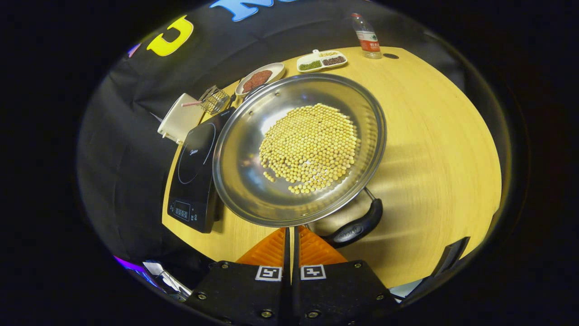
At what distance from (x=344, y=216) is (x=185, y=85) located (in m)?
0.897

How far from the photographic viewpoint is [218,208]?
278 mm

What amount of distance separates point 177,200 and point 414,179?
51.8 cm

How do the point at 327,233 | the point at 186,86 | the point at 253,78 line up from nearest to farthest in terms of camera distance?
the point at 327,233
the point at 253,78
the point at 186,86

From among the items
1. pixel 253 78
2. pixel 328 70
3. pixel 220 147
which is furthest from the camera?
pixel 253 78

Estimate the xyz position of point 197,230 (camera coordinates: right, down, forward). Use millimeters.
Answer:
(-194, 151, 231)

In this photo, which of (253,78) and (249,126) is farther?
(253,78)

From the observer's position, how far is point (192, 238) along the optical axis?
294 millimetres

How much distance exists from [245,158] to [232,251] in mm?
218

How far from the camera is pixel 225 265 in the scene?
2.48 inches

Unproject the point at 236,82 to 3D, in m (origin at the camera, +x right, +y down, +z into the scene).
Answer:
(-0.271, -0.477, 0.576)

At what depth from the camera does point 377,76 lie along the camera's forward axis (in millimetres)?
247

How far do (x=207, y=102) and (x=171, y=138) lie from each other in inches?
9.22

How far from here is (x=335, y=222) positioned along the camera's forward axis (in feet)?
0.612

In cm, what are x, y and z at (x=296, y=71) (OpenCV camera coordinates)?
(1.9, -36.3, 39.5)

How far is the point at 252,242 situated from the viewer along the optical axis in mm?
225

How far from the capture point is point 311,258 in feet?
0.276

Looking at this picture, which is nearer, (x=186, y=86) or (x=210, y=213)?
(x=210, y=213)

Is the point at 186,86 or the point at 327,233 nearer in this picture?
the point at 327,233

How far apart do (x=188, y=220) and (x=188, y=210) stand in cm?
2.7

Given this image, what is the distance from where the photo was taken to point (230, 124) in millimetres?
233

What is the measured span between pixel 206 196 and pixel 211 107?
15.19 inches

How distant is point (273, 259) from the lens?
0.084 m
